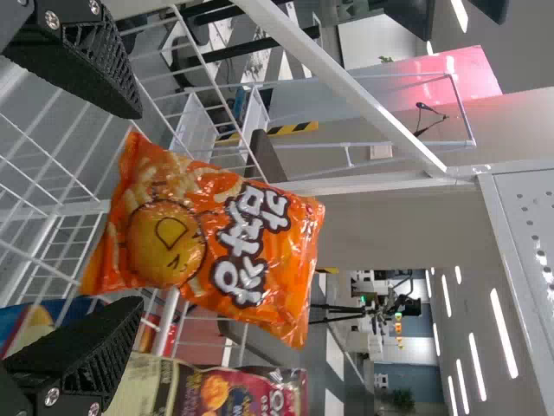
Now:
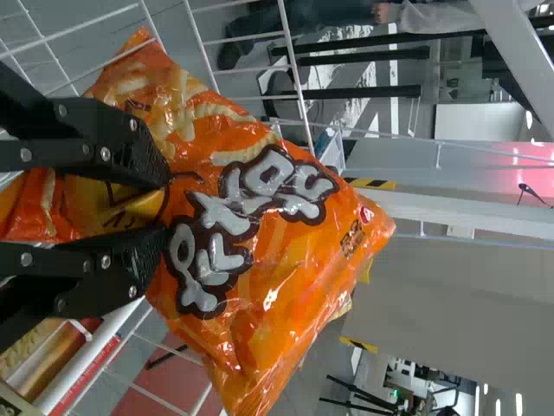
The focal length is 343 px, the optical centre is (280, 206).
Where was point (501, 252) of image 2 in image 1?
[415, 162]
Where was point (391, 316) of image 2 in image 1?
[342, 239]
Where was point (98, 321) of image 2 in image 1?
[158, 318]
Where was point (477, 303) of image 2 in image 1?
[406, 209]
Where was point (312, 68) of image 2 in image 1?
[210, 24]
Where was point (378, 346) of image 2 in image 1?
[338, 266]
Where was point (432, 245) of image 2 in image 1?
[361, 171]
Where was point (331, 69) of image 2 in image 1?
[228, 20]
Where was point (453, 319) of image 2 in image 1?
[391, 226]
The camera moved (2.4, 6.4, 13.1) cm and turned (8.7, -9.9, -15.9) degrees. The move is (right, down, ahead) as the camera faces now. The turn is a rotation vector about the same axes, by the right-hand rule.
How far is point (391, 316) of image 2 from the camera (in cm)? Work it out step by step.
Match in image 1: (342, 239)
Lens distortion: small
With the camera's turn undone = (342, 239) rotated by (-8.7, 9.9, 15.9) degrees = (388, 321)
Shift in y = 321 - 316 = 5 px, too small to triangulate
Depth ~ 175.7 cm
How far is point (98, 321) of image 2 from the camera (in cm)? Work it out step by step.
Match in image 1: (158, 318)
Lens distortion: small
With the camera's turn undone = (158, 318) rotated by (-8.7, 9.9, 15.9) degrees = (183, 340)
Shift in x = 183 - 98 = 85 px
Pixels from centre = 183 - 280 = -97 px
Depth = (focal length * move right - pixels from centre * move ahead) / shift = (343 * 2.4 - (-97) * 13.1) / 85 = (823.2 - (-1270.7)) / 85 = 2093.9 / 85 = 24.6 cm
